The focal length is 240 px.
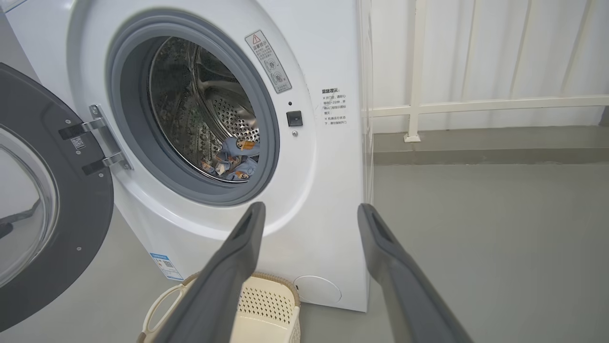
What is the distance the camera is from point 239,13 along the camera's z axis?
281 mm

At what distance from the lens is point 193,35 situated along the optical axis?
0.992ft

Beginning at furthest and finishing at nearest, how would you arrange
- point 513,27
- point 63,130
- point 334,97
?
point 513,27 > point 63,130 > point 334,97

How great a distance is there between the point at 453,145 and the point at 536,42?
48.4 centimetres

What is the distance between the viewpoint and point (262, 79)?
12.50 inches

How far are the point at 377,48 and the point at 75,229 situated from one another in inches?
44.72

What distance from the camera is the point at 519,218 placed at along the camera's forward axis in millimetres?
688

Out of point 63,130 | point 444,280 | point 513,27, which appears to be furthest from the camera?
point 513,27

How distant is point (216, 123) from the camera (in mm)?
746

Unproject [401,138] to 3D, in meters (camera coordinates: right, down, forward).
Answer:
(0.471, -0.160, 1.119)

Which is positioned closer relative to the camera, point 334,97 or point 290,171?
point 334,97

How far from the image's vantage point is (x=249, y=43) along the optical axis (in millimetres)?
297

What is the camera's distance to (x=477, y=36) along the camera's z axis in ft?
2.92

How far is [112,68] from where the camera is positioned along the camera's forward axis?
0.37 meters

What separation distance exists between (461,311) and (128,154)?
76.8 cm

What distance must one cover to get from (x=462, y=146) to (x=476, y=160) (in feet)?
0.28

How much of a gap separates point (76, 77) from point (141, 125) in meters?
0.12

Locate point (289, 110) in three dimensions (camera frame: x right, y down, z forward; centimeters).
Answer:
(-2.1, -8.7, 33.0)

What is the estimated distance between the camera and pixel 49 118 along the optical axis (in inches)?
14.15

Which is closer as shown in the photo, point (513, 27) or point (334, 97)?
point (334, 97)

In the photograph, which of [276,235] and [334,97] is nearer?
[334,97]

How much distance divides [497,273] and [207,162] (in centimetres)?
76.0

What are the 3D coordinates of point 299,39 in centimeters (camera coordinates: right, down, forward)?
(-0.6, -15.5, 26.8)
